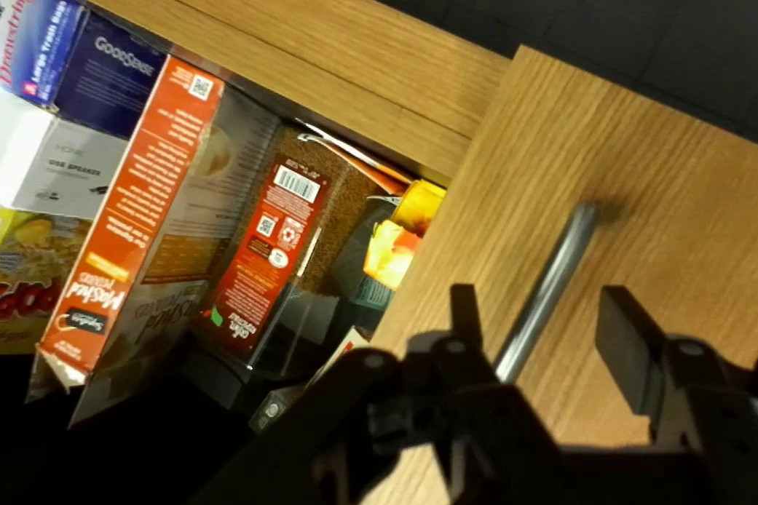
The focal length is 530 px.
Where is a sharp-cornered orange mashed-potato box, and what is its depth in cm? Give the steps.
Location: (162, 231)
Opposite edges: (93, 225), (208, 277)
Span in the image = sqrt((208 - 93)^2 + (277 - 225)^2) = 126 px
Actual span ≈ 9.0 cm
Distance from the camera = focal length * actual span / span in the image = 530 * 9.0 / 126 = 37.9 cm
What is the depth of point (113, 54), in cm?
33.6
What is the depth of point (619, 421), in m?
0.19
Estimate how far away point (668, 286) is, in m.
0.19
